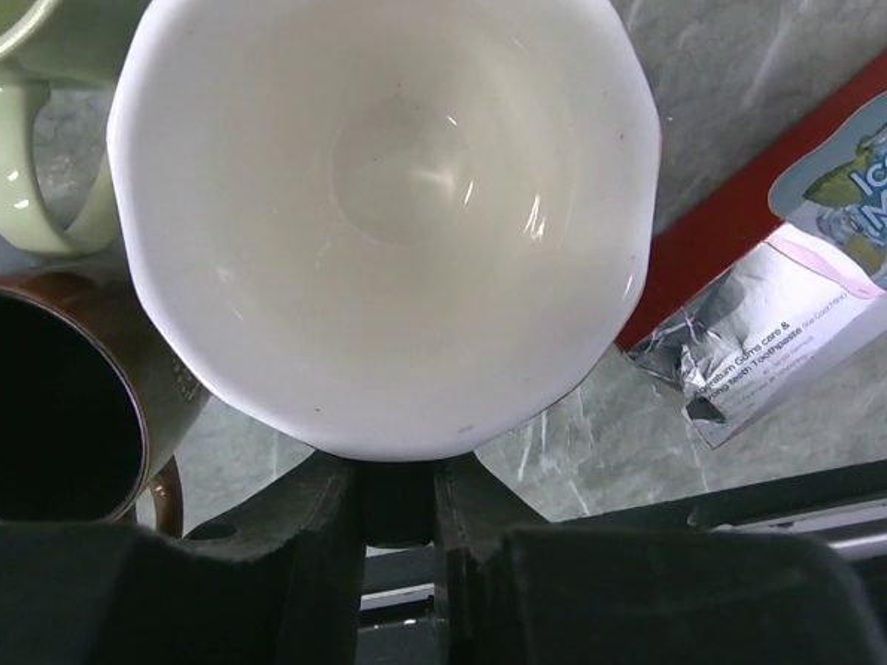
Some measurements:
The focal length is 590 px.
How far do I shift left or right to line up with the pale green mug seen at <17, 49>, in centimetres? left 7.1 centimetres
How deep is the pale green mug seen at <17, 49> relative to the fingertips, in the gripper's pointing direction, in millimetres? 31 millimetres
